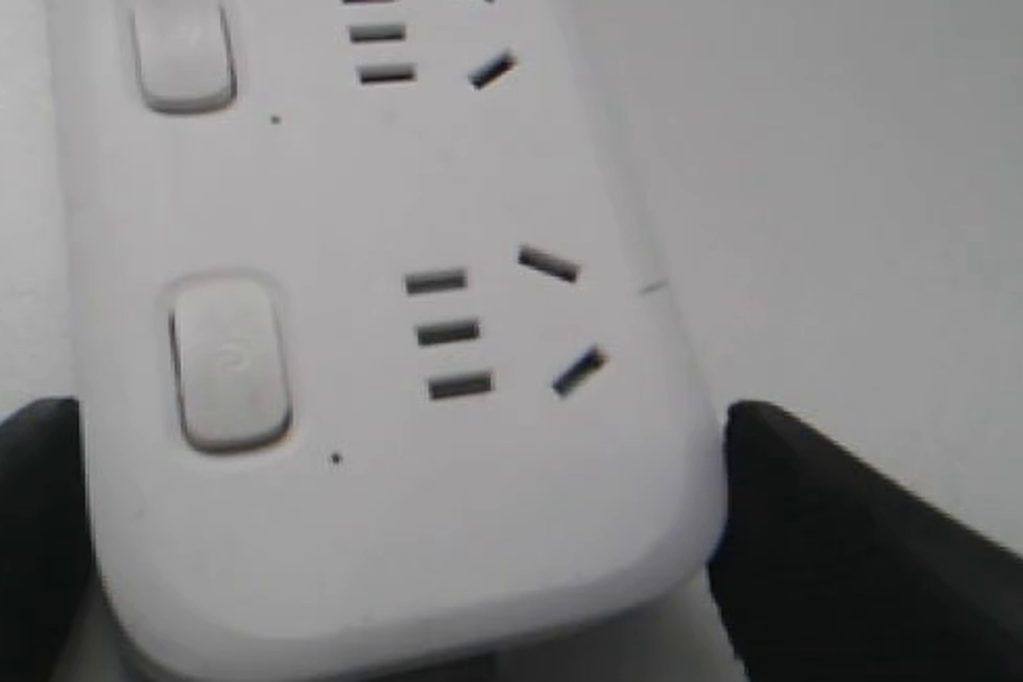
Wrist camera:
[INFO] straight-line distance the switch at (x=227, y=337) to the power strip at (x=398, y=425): 0.8 inches
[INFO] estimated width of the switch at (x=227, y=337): 0.4 inches
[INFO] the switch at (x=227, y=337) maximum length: 0.8 inches
